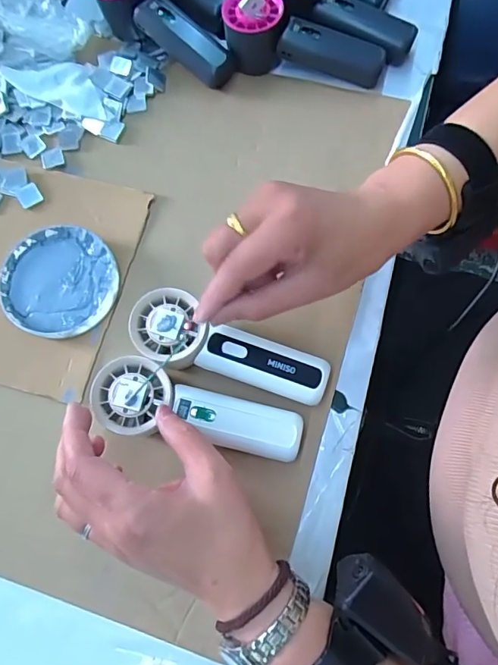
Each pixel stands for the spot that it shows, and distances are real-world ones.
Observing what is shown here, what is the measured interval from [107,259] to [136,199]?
0.221 ft

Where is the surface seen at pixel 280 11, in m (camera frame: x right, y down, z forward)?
(0.029, -0.294, 0.424)

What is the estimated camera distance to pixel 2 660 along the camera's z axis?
0.350 meters

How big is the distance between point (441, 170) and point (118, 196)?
0.951 feet

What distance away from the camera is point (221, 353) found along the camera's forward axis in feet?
1.184

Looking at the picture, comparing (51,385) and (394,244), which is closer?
(394,244)

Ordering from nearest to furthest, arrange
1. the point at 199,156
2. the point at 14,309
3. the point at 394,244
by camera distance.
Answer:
the point at 394,244 < the point at 14,309 < the point at 199,156

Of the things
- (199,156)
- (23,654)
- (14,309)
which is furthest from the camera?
(199,156)

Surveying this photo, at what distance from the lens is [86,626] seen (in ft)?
1.153

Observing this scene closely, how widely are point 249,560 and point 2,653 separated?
22.7 cm

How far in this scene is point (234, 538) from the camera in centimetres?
27.1

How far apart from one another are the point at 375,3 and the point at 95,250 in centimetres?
36.6

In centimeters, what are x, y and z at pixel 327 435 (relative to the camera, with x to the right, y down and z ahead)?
(6.4, 8.3, 37.9)

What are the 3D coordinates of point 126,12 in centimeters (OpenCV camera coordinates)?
(-12.1, -31.9, 46.3)

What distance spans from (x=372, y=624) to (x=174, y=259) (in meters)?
0.317

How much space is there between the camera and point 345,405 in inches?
15.11

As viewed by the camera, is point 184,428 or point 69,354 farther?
point 69,354

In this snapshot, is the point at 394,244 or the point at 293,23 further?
the point at 293,23

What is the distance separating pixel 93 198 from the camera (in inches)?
17.68

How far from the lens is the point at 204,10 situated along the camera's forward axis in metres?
0.476

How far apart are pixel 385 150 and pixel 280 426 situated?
0.922ft

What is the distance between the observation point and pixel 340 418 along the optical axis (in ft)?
1.251

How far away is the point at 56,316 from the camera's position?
1.329 feet
